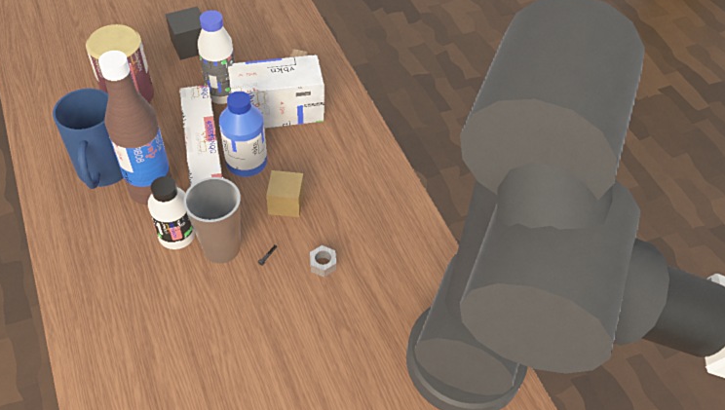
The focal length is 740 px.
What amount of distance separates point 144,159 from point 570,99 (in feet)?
1.995

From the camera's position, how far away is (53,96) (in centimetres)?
109.2

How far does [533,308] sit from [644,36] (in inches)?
97.80

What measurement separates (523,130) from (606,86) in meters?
0.059

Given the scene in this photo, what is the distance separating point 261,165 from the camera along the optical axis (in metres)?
1.016

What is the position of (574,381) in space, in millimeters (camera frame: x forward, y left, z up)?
(1872, -537, -447)

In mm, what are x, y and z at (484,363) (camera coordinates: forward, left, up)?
(730, -121, -157)

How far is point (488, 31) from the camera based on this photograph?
8.746 feet

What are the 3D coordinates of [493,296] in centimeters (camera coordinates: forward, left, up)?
(49.0, -8.7, -6.1)

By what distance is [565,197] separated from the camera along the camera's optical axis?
48.9cm

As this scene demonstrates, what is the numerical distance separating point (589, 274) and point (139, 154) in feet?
1.991

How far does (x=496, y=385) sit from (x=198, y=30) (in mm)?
700

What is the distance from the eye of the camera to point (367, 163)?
3.418 feet

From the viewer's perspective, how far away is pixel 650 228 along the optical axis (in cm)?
216.9

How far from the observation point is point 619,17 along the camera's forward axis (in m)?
0.509

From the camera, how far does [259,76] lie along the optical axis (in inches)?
40.42

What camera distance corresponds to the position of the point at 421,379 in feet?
2.681
